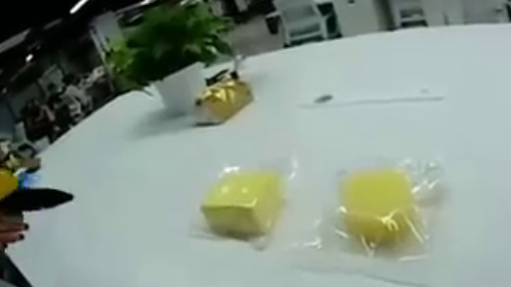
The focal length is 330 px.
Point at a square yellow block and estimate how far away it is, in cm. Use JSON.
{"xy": [242, 201], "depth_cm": 38.6}
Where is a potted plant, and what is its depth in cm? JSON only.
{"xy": [169, 48], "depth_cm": 82.2}
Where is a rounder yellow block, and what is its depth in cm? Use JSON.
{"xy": [379, 205], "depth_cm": 30.4}
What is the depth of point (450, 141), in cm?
40.0
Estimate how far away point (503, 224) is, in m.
0.26
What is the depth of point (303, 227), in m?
0.37
